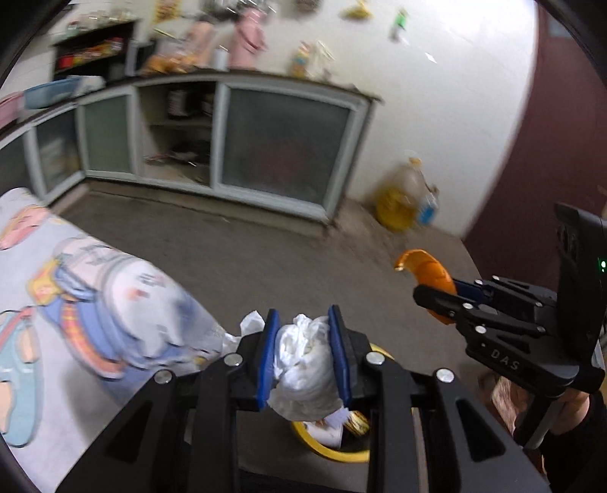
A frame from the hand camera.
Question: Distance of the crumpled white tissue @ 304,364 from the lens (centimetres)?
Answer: 9.3 centimeters.

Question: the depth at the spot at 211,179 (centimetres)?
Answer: 105.1 centimeters.

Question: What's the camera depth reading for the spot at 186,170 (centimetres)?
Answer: 119.4 centimeters.

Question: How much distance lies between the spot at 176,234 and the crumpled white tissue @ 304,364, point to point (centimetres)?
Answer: 111.7 centimeters.

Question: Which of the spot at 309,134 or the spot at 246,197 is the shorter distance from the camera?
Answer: The spot at 309,134.

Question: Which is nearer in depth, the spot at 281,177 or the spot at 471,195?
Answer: The spot at 281,177.

